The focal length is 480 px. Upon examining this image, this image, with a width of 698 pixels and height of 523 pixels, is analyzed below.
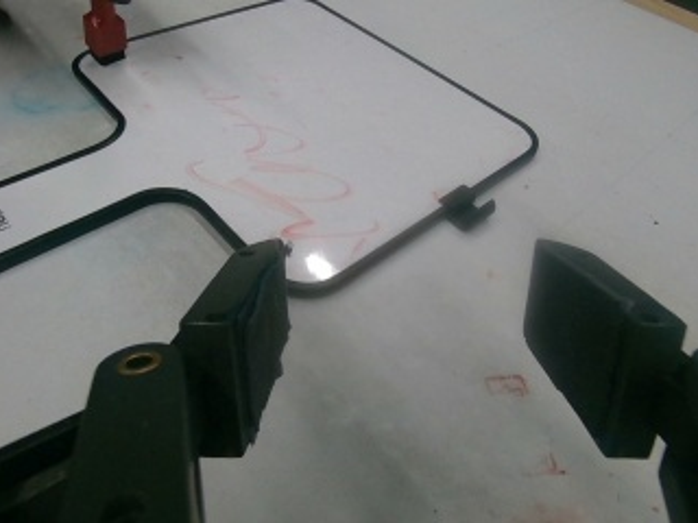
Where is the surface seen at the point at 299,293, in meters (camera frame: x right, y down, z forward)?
(-0.017, 0.011, 0.172)

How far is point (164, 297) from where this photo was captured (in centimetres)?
16.8

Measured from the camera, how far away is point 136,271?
6.84 inches

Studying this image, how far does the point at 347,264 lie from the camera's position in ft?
0.581

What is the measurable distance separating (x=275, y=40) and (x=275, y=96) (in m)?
0.060

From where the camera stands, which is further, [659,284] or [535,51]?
[535,51]

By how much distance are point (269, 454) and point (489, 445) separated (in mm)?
66

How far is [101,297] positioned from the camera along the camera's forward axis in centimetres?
16.6

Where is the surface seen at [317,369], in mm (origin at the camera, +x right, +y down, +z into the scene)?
(-10, 35, 154)

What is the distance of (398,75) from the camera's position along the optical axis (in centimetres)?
26.8

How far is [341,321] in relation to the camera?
0.544 ft

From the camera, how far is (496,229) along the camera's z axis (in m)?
0.199

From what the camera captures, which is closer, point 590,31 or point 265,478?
point 265,478

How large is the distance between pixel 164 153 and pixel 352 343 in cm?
12.2

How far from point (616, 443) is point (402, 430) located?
75 mm

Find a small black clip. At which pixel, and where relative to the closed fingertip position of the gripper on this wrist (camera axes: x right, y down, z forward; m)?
(467, 203), offset (0.038, -0.032, 0.092)

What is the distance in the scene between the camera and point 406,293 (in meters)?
0.175

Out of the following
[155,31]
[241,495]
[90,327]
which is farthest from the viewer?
[155,31]
